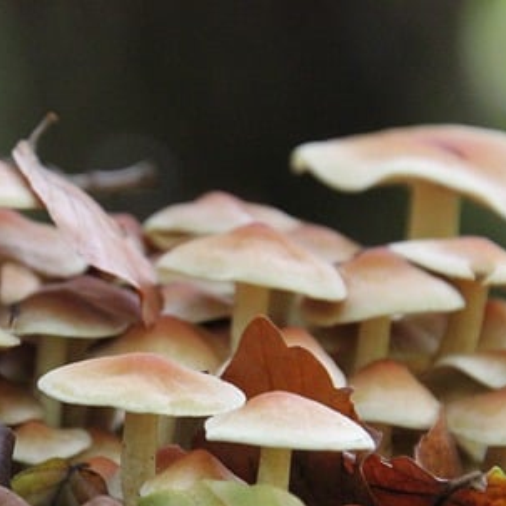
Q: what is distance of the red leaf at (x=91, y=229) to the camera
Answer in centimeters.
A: 35.5 cm
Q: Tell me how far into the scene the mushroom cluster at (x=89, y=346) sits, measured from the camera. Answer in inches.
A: 14.6 in
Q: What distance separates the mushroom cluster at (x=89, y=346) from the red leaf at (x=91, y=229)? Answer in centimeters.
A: 2.7 cm
